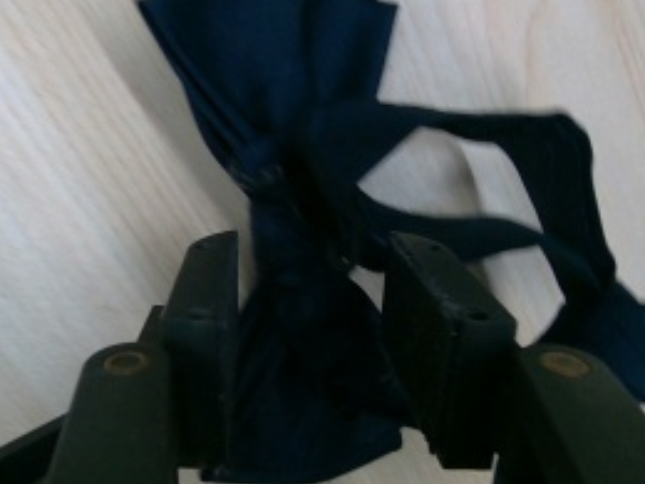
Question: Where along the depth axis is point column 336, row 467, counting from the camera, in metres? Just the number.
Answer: 0.11

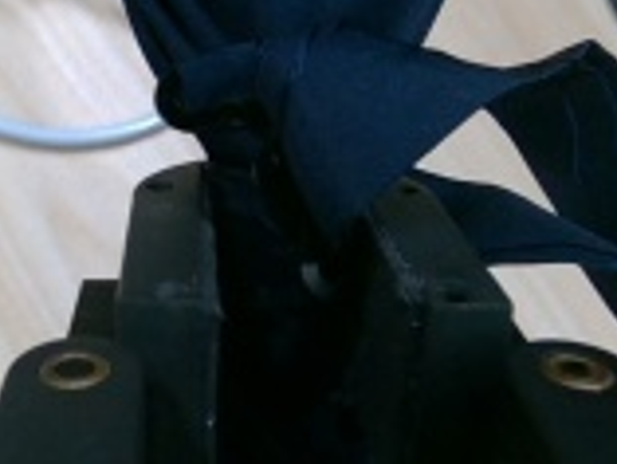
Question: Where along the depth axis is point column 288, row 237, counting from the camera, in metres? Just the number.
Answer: 0.10

